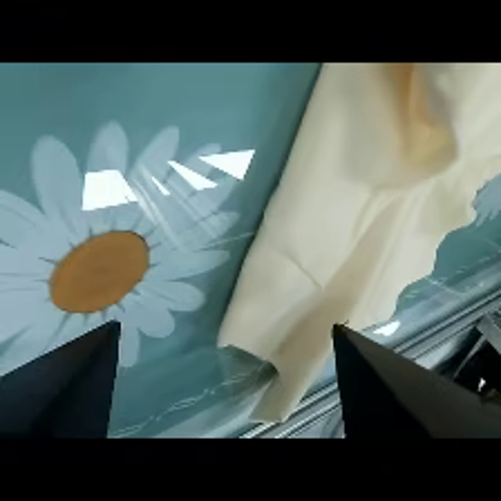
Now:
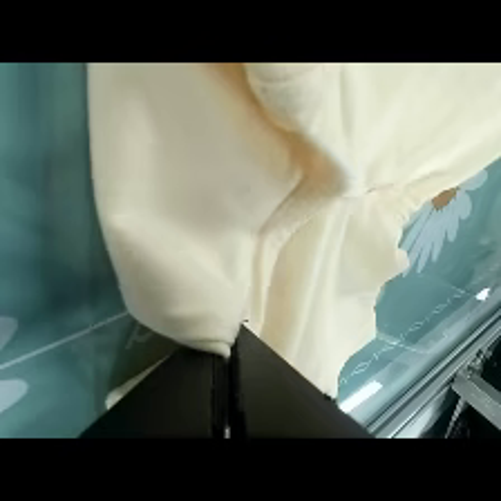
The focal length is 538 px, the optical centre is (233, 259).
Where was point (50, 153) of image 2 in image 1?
[279, 125]
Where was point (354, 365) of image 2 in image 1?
[408, 293]
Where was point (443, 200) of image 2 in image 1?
out of view
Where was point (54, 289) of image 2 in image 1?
[255, 205]
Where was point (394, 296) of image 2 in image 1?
[451, 244]
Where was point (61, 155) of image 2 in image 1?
[283, 127]
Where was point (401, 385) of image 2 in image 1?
[438, 317]
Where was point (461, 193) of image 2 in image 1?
out of view
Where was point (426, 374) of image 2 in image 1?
[459, 313]
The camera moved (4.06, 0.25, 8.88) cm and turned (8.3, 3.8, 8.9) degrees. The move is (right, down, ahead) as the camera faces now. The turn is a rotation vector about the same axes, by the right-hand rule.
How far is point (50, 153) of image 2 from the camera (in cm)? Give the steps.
Same point in image 1: (279, 125)
Lens distortion: small
Without the rotation = (279, 125) rotated by (-8.3, -3.8, -8.9) degrees = (228, 203)
Disparity in x = 228 − 50 = 178 px
Pixels from centre = 228 − 233 = -5 px
Depth = (focal length × move right − pixels from centre × move ahead) ÷ disparity = (538 × 4.06 − (-5) × 8.88) ÷ 178 = (2184.28 − (-44.4)) ÷ 178 = 2228.68 ÷ 178 = 12.5 cm
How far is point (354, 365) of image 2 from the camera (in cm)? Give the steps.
Same point in image 1: (408, 293)
Lens distortion: small
Without the rotation = (408, 293) rotated by (-8.3, -3.8, -8.9) degrees = (381, 346)
Disparity in x = 381 − 354 = 27 px
Pixels from centre = 381 − 233 = 148 px
Depth = (focal length × move right − pixels from centre × move ahead) ÷ disparity = (538 × 4.06 − 148 × 8.88) ÷ 27 = (2184.28 − 1314.24) ÷ 27 = 870.04 ÷ 27 = 32.2 cm
